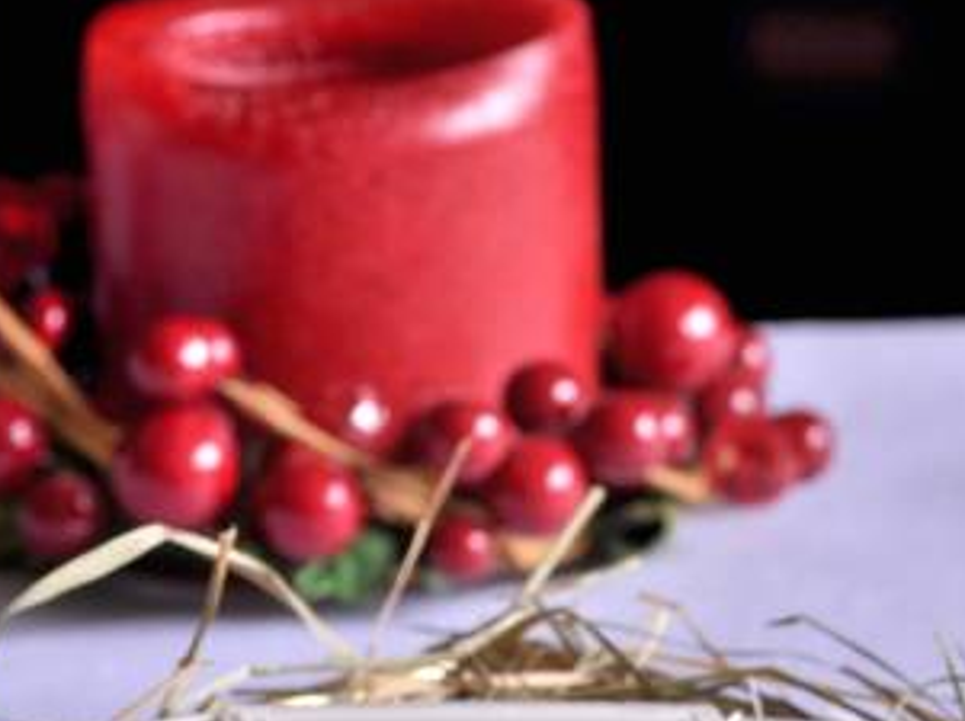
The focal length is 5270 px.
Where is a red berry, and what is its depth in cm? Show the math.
Location: (177, 466)
Edge pixels: (129, 514), (229, 418)
Apparent span = sqrt((229 - 129)^2 + (514 - 418)^2) = 139 px
Actual span: about 2.4 cm
Depth = focal length * actual span / apparent span = 5270 * 2.4 / 139 = 91.0 cm
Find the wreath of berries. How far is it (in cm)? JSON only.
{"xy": [290, 453], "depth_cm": 91.3}
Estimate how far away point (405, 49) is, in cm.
97.7
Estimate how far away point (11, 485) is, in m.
0.937
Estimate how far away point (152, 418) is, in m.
0.916
